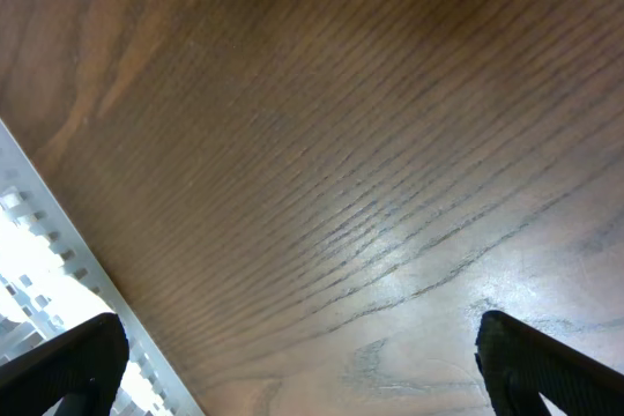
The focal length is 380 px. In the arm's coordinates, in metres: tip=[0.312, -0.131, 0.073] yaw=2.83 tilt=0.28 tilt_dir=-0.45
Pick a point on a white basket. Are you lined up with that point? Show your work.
White basket: at (19, 282)
Going straight down, the gripper lands at: (347, 213)
Offset right in the image ≈ -0.166 m
Offset up in the image ≈ -0.044 m
Image right, in the arm's axes = (cos(yaw), sin(yaw)) = (cos(2.83), sin(2.83)) = (-0.952, 0.307)
Image up, in the arm's axes = (-sin(yaw), cos(yaw)) = (-0.307, -0.952)
Move = offset right · image right + offset up · image up = -0.166 · (-0.952, 0.307) + (-0.044) · (-0.307, -0.952) = (0.172, -0.009) m
Target = tip + move = (0.312, -0.131) + (0.172, -0.009) = (0.484, -0.140) m
Distance to move = √(0.172² + (-0.009)²) = 0.172 m
Lined up (within 0.02 m)? 0.172 ≥ 0.02, so no
